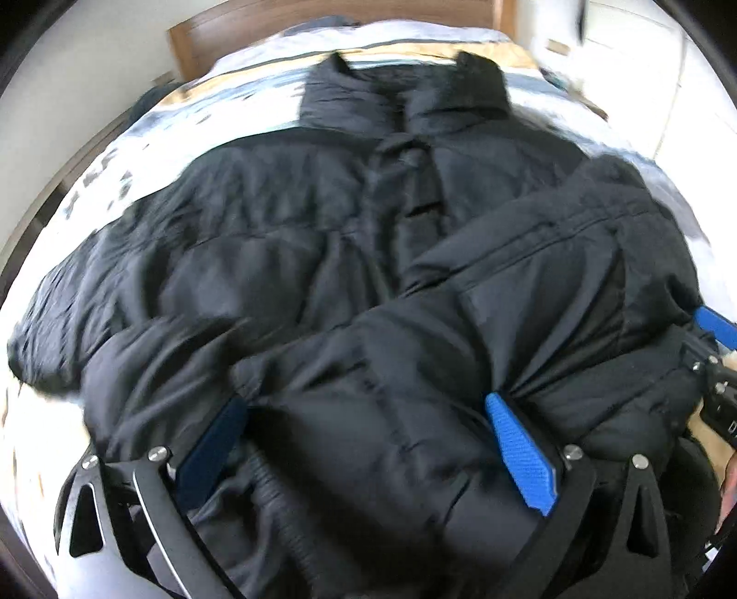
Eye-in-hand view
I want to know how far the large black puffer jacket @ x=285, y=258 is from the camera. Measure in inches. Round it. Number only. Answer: 7
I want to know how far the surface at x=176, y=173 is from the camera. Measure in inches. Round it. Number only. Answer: 14
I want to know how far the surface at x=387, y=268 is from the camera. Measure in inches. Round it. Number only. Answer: 7
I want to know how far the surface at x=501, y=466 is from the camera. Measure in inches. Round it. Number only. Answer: 3
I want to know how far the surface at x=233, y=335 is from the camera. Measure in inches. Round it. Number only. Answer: 5
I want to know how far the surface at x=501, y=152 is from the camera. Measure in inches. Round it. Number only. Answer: 8
